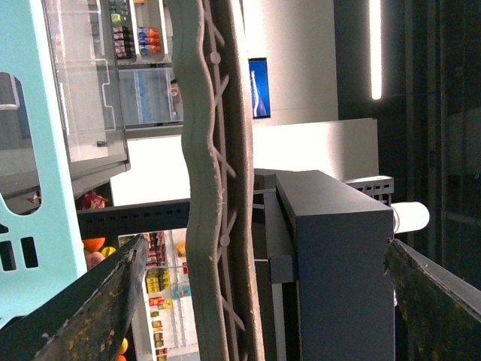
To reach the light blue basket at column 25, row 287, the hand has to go left.
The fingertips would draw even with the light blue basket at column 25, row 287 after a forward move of 8 centimetres.
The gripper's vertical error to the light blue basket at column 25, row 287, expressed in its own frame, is 11 centimetres down.
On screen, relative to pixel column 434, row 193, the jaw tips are lower.
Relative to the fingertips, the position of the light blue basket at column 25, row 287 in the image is lower.
